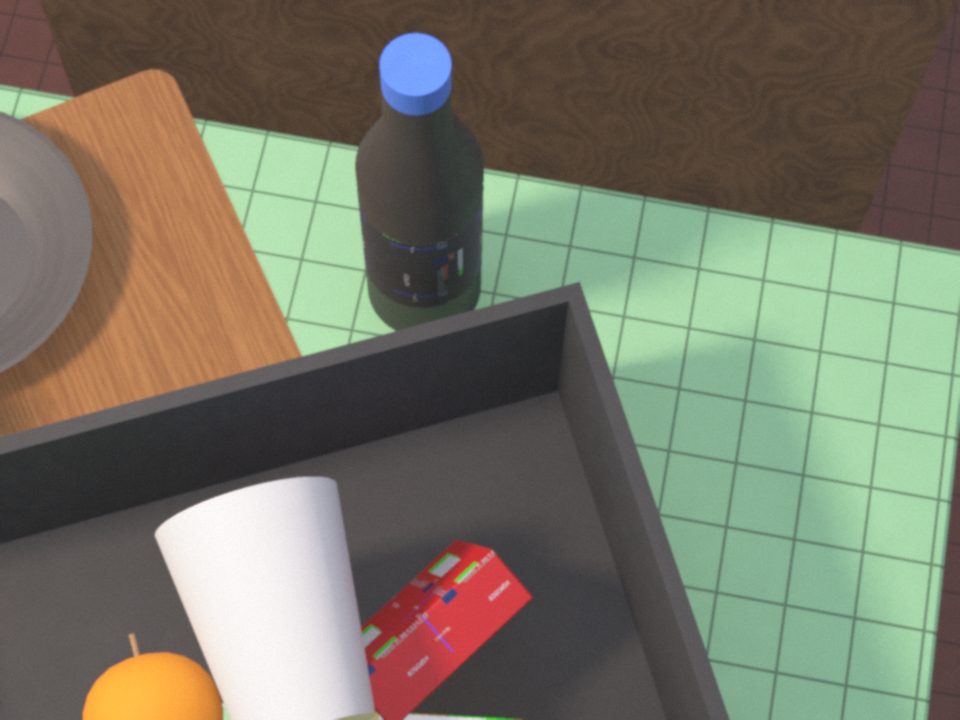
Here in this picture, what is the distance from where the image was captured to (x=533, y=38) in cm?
156.8

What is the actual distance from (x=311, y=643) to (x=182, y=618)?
158 millimetres

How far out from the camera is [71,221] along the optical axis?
106.9 cm

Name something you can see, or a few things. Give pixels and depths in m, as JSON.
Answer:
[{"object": "box", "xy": [437, 625], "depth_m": 0.927}]

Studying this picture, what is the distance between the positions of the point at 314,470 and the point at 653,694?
0.203 m

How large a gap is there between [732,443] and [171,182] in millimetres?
329

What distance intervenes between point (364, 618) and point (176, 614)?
93mm

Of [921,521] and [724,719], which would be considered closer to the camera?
[724,719]

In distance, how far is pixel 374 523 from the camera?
1.027m

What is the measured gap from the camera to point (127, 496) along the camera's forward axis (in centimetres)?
101.2

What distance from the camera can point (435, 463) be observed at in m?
1.039

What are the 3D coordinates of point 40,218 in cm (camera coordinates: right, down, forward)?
(-23.2, -7.5, 108.1)

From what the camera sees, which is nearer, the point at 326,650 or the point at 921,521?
the point at 326,650

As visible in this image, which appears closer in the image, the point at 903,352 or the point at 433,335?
the point at 433,335

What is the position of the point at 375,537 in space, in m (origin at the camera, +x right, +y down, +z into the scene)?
(-0.052, 0.089, 1.024)

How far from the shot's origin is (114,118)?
3.652 feet

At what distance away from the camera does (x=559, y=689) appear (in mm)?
997

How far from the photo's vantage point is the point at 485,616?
0.933 m
